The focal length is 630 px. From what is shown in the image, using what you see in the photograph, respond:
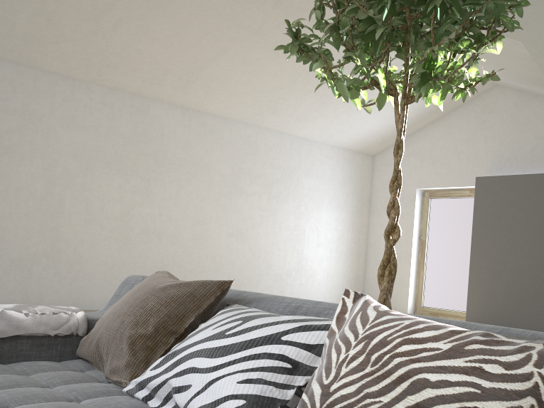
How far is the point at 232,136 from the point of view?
30.3ft

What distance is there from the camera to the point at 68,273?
7.59 metres

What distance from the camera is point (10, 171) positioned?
7.19m

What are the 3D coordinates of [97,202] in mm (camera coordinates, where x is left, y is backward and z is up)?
(2159, -7857, 8)

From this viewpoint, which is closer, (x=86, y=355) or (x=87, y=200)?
(x=86, y=355)

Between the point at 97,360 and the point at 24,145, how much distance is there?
5.98 meters

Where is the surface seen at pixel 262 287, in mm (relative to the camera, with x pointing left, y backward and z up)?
(152, -9562, -1276)

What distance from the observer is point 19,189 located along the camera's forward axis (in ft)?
23.8

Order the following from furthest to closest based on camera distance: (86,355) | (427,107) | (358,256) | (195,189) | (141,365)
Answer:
(358,256) → (427,107) → (195,189) → (86,355) → (141,365)

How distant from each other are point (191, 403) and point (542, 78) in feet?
22.6

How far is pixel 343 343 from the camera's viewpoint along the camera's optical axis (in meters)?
1.08

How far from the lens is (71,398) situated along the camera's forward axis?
1.58 m

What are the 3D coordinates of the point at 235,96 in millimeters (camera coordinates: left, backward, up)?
(499, -8686, 1451)

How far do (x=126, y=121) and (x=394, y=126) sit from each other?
4.42 meters

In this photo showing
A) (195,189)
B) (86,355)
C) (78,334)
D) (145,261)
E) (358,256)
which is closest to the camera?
(86,355)

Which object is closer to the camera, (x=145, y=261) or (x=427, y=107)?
(x=145, y=261)

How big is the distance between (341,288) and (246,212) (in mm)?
2441

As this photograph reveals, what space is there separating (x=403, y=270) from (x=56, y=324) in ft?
29.4

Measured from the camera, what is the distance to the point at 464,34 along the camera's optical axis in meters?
2.00

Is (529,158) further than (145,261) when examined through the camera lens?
Yes

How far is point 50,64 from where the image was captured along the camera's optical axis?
7.39 m

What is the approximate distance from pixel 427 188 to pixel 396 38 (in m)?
8.78

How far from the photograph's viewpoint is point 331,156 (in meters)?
10.6
